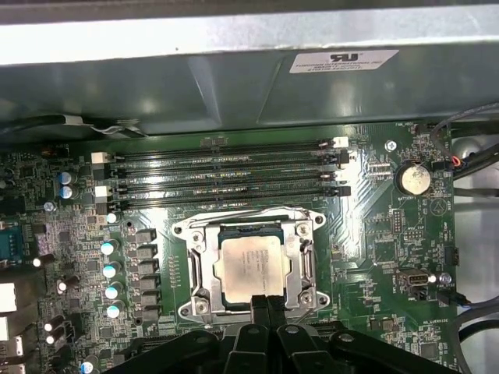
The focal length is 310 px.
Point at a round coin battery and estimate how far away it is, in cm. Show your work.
Position in the image: (412, 178)
Opposite edges: (396, 179), (430, 179)
Span in the image = 430 - 396 = 34 px
True span ≈ 2.3 cm
Distance from the camera = focal length · true span / span in the image = 310 · 2.3 / 34 = 21.0 cm
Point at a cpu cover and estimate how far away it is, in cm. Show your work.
Position in the image: (300, 268)
Opposite edges: (189, 269), (314, 259)
Span in the image = √((314 - 189)² + (269 - 259)²) = 125 px
True span ≈ 8.2 cm
Distance from the camera = focal length · true span / span in the image = 310 · 8.2 / 125 = 20.3 cm
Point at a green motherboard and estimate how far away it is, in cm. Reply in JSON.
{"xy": [375, 234], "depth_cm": 21.1}
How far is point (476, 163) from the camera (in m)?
0.221
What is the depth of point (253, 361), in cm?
8.8
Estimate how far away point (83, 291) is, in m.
0.204
